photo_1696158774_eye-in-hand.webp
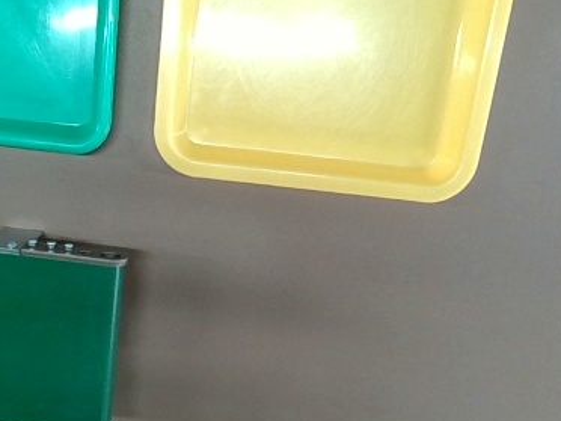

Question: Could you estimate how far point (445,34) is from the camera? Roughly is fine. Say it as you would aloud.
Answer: fifty centimetres

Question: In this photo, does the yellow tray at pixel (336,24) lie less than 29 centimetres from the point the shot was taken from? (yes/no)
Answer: no

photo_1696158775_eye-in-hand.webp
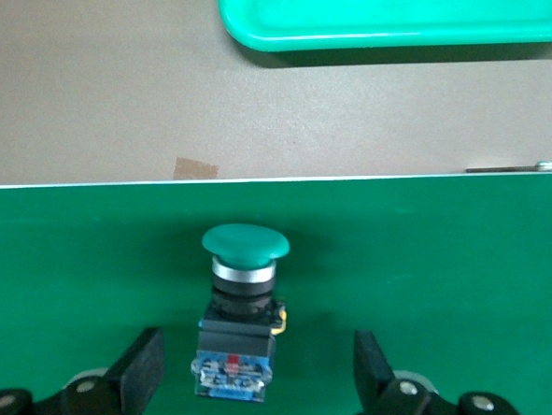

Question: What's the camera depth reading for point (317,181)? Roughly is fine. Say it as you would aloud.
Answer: eighteen centimetres

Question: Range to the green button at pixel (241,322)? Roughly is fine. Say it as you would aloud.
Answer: fifteen centimetres

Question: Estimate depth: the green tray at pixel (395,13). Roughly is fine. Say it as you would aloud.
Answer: twenty-three centimetres

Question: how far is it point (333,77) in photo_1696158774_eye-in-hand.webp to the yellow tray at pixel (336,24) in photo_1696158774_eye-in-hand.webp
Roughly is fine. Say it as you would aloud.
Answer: four centimetres

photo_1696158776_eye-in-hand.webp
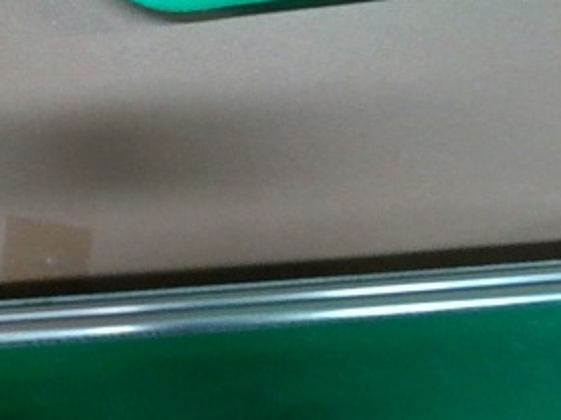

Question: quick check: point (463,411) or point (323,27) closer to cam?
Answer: point (463,411)

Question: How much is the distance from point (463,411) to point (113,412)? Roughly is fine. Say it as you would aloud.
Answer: nine centimetres

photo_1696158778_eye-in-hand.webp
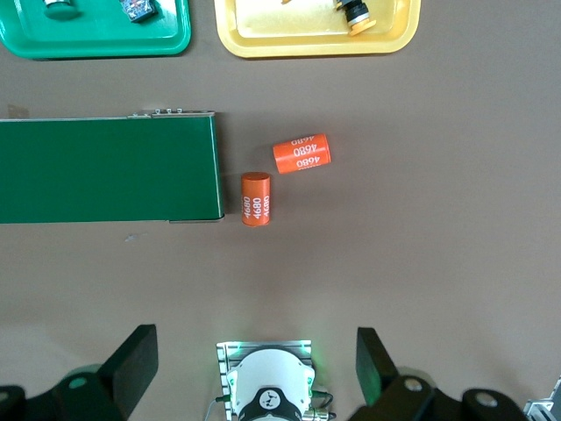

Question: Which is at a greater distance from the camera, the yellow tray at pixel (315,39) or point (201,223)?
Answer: point (201,223)

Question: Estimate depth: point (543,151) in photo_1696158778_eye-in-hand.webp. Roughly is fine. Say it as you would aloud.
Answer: fifty-five centimetres

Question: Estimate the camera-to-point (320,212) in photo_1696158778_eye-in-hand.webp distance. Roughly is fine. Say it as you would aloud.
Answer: fifty-nine centimetres

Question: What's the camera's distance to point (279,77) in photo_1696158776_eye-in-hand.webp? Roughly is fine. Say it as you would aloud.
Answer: twenty-five centimetres

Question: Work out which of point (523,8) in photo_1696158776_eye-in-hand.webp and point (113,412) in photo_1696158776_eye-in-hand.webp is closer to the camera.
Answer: point (113,412) in photo_1696158776_eye-in-hand.webp

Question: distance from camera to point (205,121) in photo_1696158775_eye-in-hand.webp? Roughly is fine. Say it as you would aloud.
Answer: twenty-five centimetres

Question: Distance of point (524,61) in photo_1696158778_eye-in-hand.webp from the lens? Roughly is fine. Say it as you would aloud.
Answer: forty-nine centimetres

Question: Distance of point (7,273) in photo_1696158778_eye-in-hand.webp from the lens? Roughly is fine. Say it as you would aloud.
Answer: sixty-three centimetres

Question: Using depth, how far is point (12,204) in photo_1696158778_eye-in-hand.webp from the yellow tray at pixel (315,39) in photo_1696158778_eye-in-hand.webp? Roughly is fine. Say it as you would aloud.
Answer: fifty centimetres

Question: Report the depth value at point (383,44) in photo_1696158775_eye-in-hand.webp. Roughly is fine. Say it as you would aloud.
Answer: twenty-two centimetres

